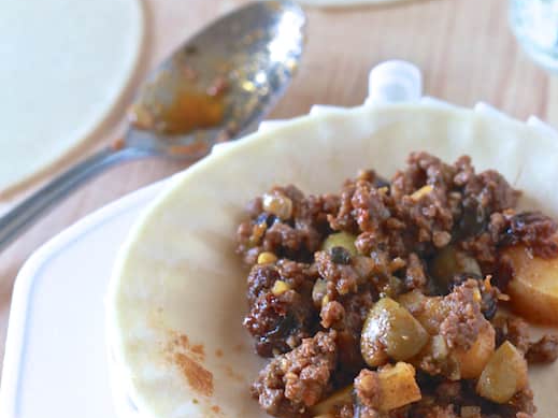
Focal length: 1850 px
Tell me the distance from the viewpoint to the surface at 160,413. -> 35.0 centimetres.
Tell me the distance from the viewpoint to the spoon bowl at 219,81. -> 46.4 centimetres.
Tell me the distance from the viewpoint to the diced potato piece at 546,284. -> 37.5 centimetres.
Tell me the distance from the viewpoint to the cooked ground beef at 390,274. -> 37.5 centimetres.
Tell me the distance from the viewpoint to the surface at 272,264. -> 37.9 centimetres.
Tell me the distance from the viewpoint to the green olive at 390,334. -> 35.9 centimetres.
